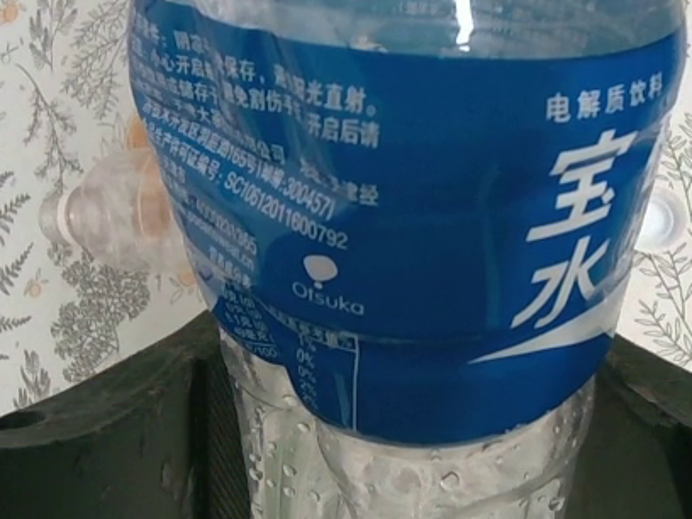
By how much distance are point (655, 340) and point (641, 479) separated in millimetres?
241

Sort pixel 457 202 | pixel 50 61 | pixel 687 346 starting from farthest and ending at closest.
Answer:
pixel 50 61 > pixel 687 346 > pixel 457 202

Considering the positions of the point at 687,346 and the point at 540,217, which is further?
the point at 687,346

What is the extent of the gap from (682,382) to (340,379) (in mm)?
48

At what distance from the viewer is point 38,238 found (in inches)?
16.05

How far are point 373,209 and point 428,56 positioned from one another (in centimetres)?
1.5

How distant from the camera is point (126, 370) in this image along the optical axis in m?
0.101

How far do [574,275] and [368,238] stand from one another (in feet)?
0.074

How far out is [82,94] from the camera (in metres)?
0.400

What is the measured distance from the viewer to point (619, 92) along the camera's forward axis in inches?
2.31

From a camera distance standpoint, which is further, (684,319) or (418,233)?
(684,319)

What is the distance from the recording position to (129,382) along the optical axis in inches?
3.76

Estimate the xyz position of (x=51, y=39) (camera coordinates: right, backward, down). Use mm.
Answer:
(-179, -409, -134)

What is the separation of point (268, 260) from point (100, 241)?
346mm

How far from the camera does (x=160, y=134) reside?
0.076 metres

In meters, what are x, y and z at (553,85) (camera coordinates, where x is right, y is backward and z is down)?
(0.018, -0.055, -0.015)

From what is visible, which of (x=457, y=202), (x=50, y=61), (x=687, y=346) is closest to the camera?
(x=457, y=202)

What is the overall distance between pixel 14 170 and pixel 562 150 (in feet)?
1.383

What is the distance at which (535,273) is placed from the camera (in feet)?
0.213

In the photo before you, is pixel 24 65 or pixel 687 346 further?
pixel 24 65

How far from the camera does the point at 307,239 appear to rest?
0.066 m

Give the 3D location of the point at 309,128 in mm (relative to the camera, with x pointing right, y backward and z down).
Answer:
(-3, -60, -12)

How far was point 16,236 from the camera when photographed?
1.355 ft
